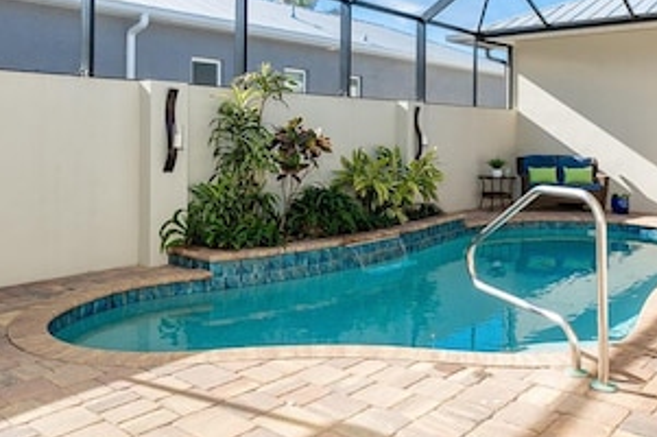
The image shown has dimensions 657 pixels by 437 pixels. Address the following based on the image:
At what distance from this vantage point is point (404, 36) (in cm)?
1177

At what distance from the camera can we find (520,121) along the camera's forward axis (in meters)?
12.3

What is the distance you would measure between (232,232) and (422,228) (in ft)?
9.82

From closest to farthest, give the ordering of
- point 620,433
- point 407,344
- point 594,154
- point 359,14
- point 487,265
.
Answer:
point 620,433 < point 407,344 < point 487,265 < point 359,14 < point 594,154

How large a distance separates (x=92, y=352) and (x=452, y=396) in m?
2.14

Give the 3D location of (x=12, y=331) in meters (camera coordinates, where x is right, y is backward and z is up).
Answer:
(-2.08, -4.59, -0.71)

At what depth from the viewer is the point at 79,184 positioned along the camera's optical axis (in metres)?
6.35

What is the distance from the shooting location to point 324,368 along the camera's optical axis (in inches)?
150

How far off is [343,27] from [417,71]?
2.00 metres

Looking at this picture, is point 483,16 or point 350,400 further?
point 483,16

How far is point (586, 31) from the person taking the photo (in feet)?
35.0

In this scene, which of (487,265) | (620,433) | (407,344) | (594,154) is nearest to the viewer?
(620,433)

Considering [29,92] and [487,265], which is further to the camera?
[487,265]

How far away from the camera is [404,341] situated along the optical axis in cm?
538

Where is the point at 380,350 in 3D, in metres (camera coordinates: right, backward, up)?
(0.33, -4.04, -0.77)

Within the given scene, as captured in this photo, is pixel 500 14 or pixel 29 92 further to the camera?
pixel 500 14

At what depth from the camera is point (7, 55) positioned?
8.58 metres

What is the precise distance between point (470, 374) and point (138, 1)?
749 cm

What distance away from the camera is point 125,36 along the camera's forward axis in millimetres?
9505

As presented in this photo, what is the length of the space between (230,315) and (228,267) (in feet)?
2.32

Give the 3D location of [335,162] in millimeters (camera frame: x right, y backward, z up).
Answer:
(111, -8959, 793)

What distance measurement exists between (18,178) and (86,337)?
5.43 ft

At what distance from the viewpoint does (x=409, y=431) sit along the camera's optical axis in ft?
9.85
